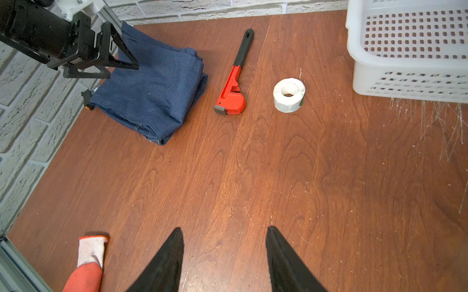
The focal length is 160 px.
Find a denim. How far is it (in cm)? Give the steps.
Pixel: (148, 97)
Endpoints: (133, 129), (168, 45)
Size in pixels = sqrt((168 - 133)^2 + (129 - 45)^2) = 91 px
True size: about 19.8 cm
Distance from the camera = focal length * true size / size in pixels = 160 * 19.8 / 91 = 34.8 cm
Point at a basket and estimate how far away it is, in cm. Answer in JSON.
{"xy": [408, 37], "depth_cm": 28.8}
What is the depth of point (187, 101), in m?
0.345
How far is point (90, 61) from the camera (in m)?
0.269
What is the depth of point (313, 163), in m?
0.267
